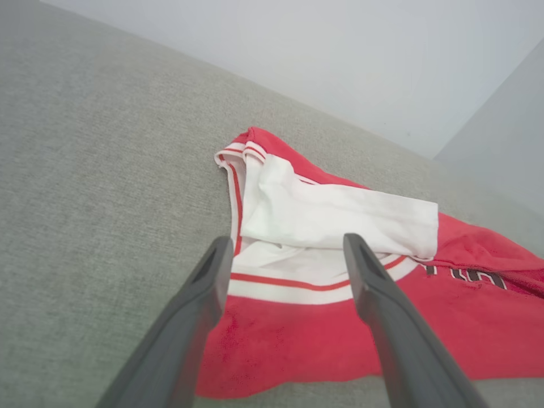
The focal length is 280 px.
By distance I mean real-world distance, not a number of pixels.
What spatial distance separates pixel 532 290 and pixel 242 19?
22.13 inches

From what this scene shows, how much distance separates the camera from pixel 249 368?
14.9 centimetres

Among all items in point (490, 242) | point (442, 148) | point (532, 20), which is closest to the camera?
point (490, 242)

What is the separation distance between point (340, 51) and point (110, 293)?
1.839 ft

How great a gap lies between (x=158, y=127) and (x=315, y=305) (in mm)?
189

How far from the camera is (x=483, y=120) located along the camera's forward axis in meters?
0.609

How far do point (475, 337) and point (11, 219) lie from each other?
31.7 cm

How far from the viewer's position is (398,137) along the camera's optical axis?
2.175 feet

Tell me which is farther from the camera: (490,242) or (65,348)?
(490,242)

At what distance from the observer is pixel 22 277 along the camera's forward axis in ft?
0.476

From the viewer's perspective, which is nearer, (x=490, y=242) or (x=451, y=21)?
(x=490, y=242)

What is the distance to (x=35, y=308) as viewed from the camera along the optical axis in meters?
0.140

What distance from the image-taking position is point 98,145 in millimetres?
209

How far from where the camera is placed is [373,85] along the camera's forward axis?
0.577 metres

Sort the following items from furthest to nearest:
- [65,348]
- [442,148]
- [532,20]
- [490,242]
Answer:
[442,148]
[532,20]
[490,242]
[65,348]

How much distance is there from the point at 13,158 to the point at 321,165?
0.785 feet

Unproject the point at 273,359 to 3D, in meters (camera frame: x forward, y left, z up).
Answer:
(0.154, -0.001, -0.084)

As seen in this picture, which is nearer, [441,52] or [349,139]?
[349,139]

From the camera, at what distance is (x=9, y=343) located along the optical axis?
0.129 meters

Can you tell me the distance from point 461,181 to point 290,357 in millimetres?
393

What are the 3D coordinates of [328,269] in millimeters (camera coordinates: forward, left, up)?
(187, -38, -44)

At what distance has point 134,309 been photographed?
15.3 centimetres

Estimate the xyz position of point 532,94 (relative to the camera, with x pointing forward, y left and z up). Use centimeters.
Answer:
(54.9, -56.9, 23.8)
